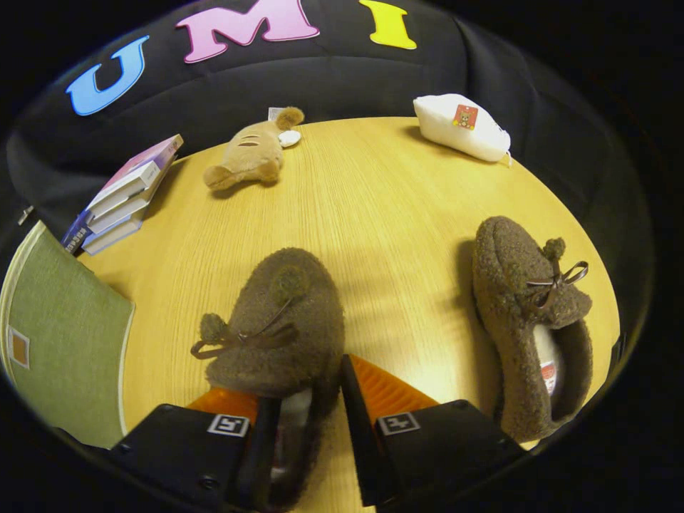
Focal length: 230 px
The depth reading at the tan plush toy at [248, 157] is 11.6 inches.
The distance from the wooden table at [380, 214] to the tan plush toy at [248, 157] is 8.4 inches.
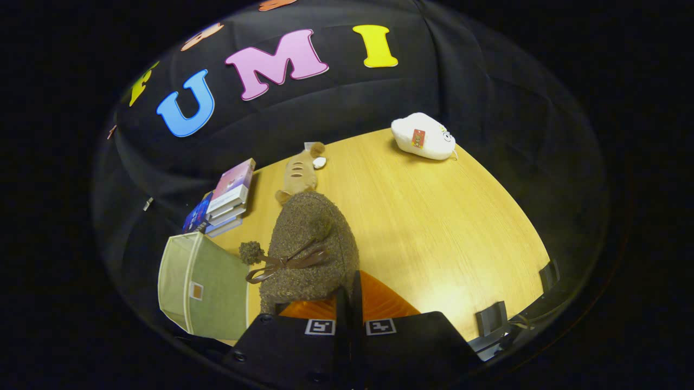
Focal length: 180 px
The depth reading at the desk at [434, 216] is 13.8 inches.
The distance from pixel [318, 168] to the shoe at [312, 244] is 19.7 inches.
